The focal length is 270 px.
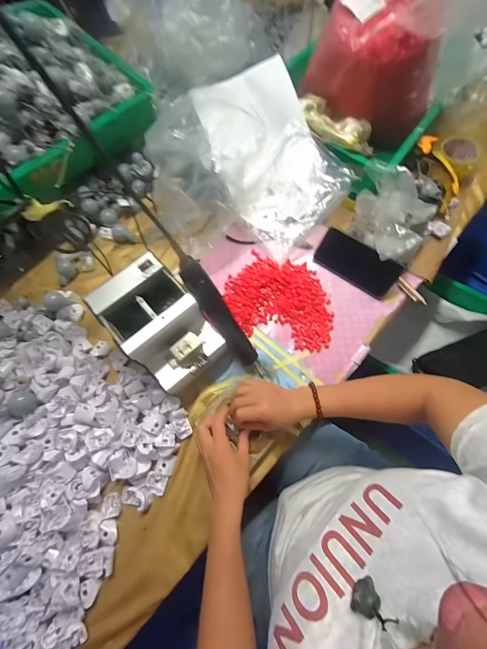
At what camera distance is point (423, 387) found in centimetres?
38.1

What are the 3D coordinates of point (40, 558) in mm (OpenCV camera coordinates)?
(-293, 338, 390)

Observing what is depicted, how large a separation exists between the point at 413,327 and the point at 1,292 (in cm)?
113.2

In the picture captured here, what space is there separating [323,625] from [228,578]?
0.518ft

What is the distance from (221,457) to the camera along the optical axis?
1.268 feet

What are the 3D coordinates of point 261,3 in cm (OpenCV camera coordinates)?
(6.5, -116.9, 98.4)

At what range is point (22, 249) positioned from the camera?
0.614 metres

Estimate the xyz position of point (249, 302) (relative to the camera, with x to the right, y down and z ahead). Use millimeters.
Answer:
(12, -45, 545)

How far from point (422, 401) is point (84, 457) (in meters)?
0.524

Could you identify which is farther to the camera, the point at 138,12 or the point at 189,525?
the point at 138,12

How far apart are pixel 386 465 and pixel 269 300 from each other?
402 millimetres

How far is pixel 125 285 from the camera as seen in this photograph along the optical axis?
410 mm

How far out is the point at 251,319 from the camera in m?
0.540

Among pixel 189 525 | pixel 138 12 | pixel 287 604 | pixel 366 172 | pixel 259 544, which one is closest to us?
pixel 287 604

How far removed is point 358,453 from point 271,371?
0.254 metres

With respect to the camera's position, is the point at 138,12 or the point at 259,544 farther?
the point at 138,12

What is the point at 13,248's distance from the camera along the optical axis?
1.947 ft

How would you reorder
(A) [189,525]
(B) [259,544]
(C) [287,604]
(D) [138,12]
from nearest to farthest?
(C) [287,604] < (A) [189,525] < (B) [259,544] < (D) [138,12]

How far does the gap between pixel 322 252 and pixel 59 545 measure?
2.224 ft

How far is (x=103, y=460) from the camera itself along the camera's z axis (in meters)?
0.428

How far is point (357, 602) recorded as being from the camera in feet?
0.714

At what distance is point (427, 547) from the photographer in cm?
21.0
